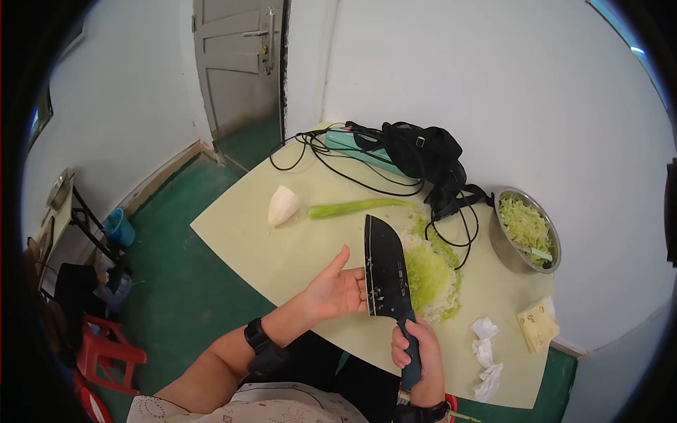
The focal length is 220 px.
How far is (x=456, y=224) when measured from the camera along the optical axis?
540 mm

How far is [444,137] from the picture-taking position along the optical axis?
1.576ft

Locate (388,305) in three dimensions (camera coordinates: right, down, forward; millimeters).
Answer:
(53, 137, 299)

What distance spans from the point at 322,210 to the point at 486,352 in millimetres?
483

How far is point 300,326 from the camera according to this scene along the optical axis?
0.933 feet

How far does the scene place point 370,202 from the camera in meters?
0.53

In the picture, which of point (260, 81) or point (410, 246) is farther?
point (260, 81)

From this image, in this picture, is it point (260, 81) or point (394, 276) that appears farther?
point (260, 81)

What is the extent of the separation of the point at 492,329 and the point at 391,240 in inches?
12.36

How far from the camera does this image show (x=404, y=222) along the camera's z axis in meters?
0.52

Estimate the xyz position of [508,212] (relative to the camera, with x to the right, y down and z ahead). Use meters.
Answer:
(0.452, -0.002, 0.511)

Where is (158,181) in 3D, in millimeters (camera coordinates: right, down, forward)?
(-1597, -263, 1236)

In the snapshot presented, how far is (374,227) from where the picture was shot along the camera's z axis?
14.41 inches

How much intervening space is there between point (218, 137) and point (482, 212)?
1.62m

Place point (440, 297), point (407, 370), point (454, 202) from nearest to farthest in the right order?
point (407, 370) < point (440, 297) < point (454, 202)

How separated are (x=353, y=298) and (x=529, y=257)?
0.51 metres

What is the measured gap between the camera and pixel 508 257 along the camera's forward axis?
0.44m

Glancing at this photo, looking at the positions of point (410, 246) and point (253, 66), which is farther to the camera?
point (253, 66)

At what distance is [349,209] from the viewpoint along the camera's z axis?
0.51m

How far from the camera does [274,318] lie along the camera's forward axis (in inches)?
11.19

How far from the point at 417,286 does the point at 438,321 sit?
3.64 inches

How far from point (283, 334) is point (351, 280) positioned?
0.14m

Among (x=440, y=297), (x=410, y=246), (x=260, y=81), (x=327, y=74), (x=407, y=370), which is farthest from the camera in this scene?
(x=260, y=81)
